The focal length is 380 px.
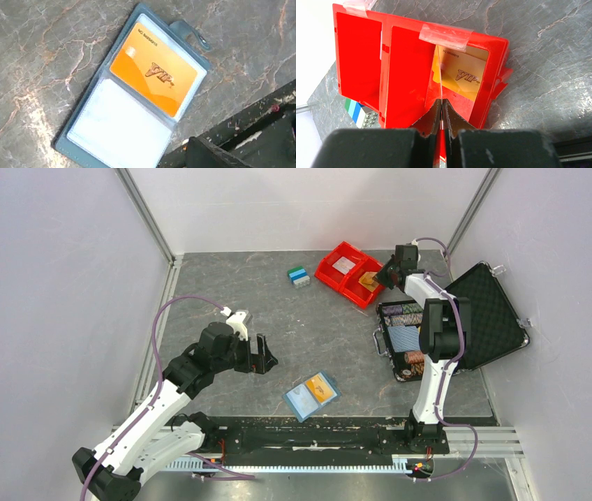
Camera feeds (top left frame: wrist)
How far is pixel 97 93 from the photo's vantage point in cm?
32.9

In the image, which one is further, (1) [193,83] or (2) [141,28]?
(1) [193,83]

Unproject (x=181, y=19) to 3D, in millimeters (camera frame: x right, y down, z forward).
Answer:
(31, -65, 397)

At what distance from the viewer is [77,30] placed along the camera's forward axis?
0.330 m

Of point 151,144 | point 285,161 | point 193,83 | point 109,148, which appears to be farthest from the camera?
point 285,161

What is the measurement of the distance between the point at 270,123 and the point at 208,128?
9.7 centimetres

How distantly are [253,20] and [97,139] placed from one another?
0.237m

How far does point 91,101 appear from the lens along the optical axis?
32.6 cm

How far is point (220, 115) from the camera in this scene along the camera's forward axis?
42.9cm

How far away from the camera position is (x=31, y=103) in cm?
30.6

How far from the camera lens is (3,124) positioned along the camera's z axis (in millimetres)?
292

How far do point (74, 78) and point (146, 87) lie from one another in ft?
0.230

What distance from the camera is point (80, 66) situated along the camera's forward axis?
0.332 metres

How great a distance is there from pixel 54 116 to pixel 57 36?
0.069 meters

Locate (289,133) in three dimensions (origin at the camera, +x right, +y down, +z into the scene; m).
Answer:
(0.168, 0.061, 0.492)

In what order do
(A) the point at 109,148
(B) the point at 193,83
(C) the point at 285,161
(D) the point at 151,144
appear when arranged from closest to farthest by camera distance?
(A) the point at 109,148 → (D) the point at 151,144 → (B) the point at 193,83 → (C) the point at 285,161

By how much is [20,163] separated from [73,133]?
0.051 metres

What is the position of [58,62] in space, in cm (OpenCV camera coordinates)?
(-7.7, -1.9, 32.0)

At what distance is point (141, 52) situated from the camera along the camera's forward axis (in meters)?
0.357

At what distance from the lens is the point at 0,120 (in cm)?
29.1

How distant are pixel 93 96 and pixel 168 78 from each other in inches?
3.25

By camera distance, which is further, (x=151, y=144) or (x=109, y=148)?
(x=151, y=144)

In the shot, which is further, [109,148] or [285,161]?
[285,161]
